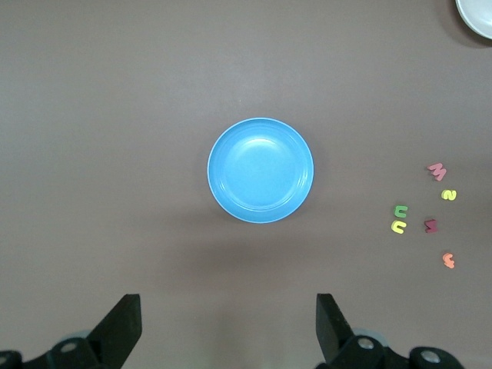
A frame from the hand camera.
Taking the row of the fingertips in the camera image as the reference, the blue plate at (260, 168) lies above it.
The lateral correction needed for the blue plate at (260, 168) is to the right.
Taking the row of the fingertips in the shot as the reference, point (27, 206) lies above it.
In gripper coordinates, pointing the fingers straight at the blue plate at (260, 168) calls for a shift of 3.2 centimeters right and 6.3 centimeters up.
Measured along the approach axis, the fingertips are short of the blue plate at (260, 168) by 41.6 centimeters.
